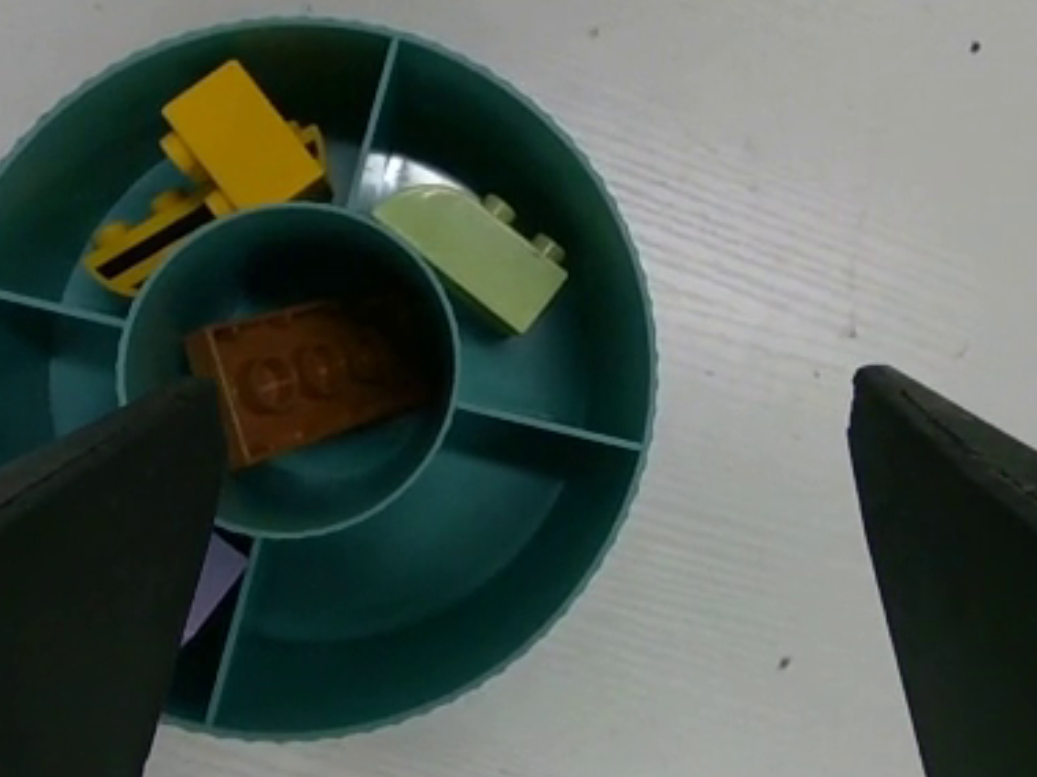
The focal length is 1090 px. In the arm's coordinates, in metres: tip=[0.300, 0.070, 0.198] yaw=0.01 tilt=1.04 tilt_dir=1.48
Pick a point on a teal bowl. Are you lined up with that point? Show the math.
Teal bowl: pixel (423, 542)
Where the gripper would land if lowered straight down: (490, 408)
Gap right in the image ≈ -0.012 m
Gap up in the image ≈ -0.035 m
Image right, in the arm's axes = (cos(yaw), sin(yaw)) = (cos(0.01), sin(0.01)) = (1.000, 0.010)
Image up, in the arm's axes = (-sin(yaw), cos(yaw)) = (-0.010, 1.000)
Move = gap right × image right + gap up × image up = -0.012 × (1.000, 0.010) + (-0.035) × (-0.010, 1.000) = (-0.012, -0.035) m
New position = tip + move = (0.300, 0.070) + (-0.012, -0.035) = (0.288, 0.035) m
Distance to move = √((-0.012)² + (-0.035)²) = 0.037 m
Lined up (within 0.02 m)? 0.037 ≥ 0.02, so no
